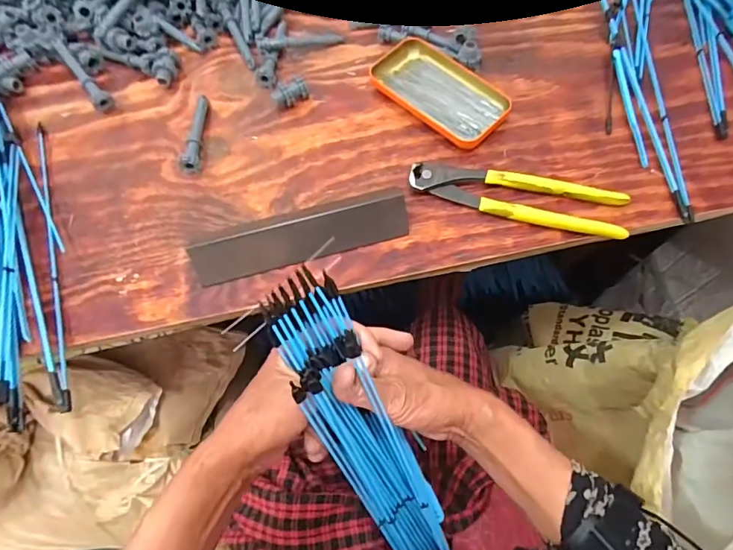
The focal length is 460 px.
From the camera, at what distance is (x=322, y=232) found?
41.3 cm

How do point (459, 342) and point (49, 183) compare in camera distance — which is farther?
point (459, 342)

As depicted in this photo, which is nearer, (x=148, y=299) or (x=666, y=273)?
(x=148, y=299)

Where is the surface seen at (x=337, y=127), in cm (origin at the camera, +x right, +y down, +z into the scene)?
(-2.9, -15.6, 48.6)

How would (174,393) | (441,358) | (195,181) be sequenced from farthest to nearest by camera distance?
(174,393), (441,358), (195,181)

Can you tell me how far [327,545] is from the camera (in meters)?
0.45

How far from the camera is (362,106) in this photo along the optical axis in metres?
0.50

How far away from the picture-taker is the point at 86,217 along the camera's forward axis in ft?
1.55

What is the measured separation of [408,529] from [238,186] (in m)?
0.36

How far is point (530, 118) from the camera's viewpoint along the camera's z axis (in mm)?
471

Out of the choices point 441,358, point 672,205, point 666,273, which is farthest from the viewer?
point 666,273

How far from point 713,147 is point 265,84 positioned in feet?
1.56

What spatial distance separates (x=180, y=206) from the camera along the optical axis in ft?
1.52

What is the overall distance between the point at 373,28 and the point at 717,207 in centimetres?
42.1

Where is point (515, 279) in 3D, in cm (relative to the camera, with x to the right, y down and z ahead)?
(32.7, 0.9, 96.3)

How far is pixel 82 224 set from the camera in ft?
1.54

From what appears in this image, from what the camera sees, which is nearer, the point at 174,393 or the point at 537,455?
the point at 537,455

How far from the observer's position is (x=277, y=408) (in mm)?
328

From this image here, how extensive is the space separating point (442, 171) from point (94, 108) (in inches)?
14.92

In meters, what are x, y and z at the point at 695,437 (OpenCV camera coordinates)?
(0.434, 0.215, 0.559)

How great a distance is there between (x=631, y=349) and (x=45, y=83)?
784 mm

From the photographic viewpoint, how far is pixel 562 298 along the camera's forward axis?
3.253 feet

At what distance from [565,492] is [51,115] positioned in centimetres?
62.6
